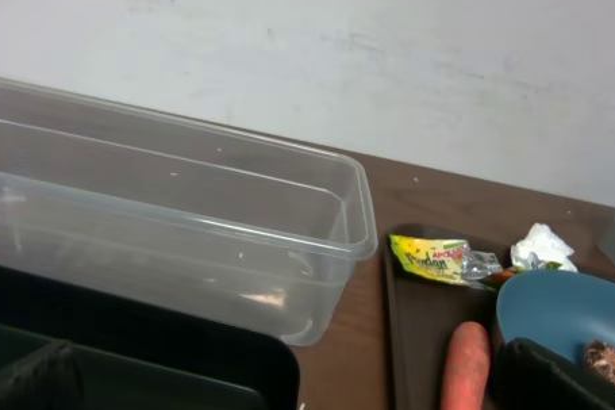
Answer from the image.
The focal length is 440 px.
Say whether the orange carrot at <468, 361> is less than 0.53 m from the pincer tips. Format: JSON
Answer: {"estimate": true}
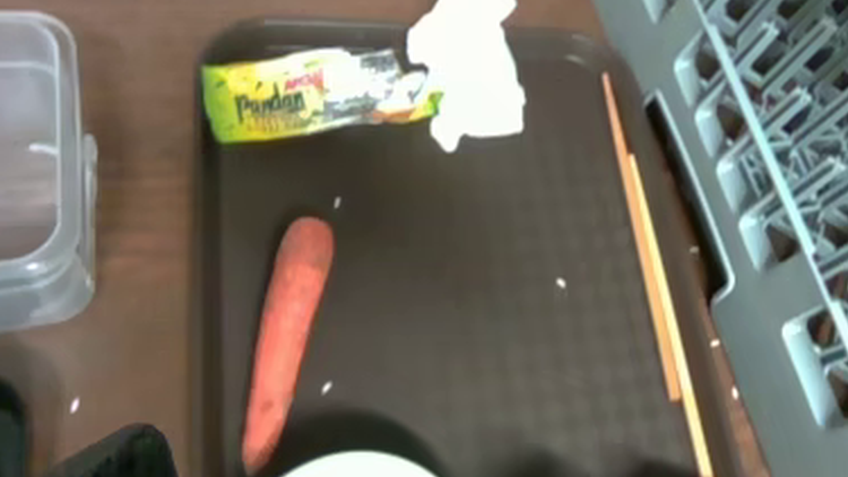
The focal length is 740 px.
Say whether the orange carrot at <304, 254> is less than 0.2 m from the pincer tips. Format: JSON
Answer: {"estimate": false}
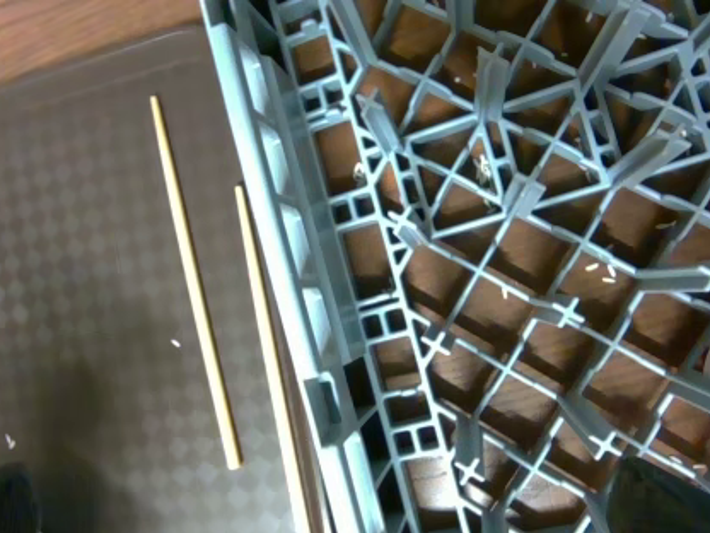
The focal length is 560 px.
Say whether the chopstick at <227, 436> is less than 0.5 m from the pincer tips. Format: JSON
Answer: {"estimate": true}
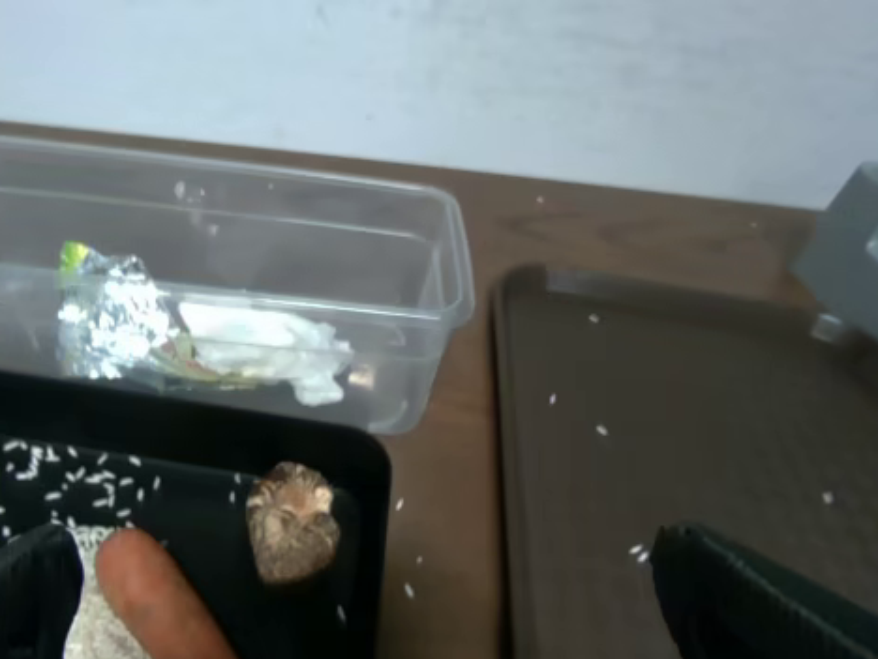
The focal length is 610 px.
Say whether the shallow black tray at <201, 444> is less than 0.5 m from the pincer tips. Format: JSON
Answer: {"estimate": true}
